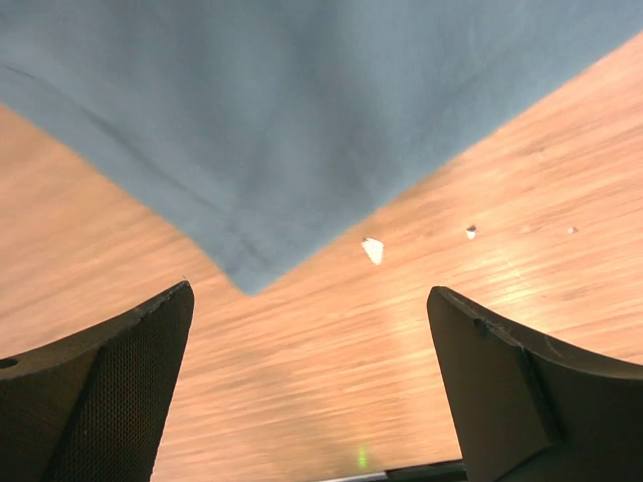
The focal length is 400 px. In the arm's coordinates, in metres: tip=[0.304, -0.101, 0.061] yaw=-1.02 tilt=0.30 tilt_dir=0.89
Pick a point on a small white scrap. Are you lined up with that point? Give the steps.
Small white scrap: at (374, 246)
Spot straight below the gripper: (325, 224)
Offset right in the picture ≈ 0.024 m
Offset up in the picture ≈ -0.012 m
Picture right, in the arm's axes = (cos(yaw), sin(yaw)) = (cos(-1.02), sin(-1.02)) = (0.523, -0.852)
Picture up, in the arm's axes = (-sin(yaw), cos(yaw)) = (0.852, 0.523)
Move = offset right × picture right + offset up × picture up = 0.024 × (0.523, -0.852) + (-0.012) × (0.852, 0.523) = (0.002, -0.027) m
Target = tip + move = (0.304, -0.101) + (0.002, -0.027) = (0.306, -0.128) m
Distance to move = √(0.002² + (-0.027)²) = 0.027 m
Lined up (within 0.02 m)? 0.027 ≥ 0.02, so no
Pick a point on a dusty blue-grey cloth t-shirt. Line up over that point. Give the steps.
Dusty blue-grey cloth t-shirt: at (264, 123)
Spot straight below the gripper: (325, 224)
Offset right in the picture ≈ -0.025 m
Offset up in the picture ≈ 0.048 m
Picture right, in the arm's axes = (cos(yaw), sin(yaw)) = (cos(-1.02), sin(-1.02)) = (0.523, -0.852)
Picture up, in the arm's axes = (-sin(yaw), cos(yaw)) = (0.852, 0.523)
Move = offset right × picture right + offset up × picture up = -0.025 × (0.523, -0.852) + 0.048 × (0.852, 0.523) = (0.028, 0.046) m
Target = tip + move = (0.304, -0.101) + (0.028, 0.046) = (0.332, -0.055) m
Distance to move = √(0.028² + 0.046²) = 0.054 m
Lined up before moving (within 0.02 m)? 0.054 ≥ 0.02, so no
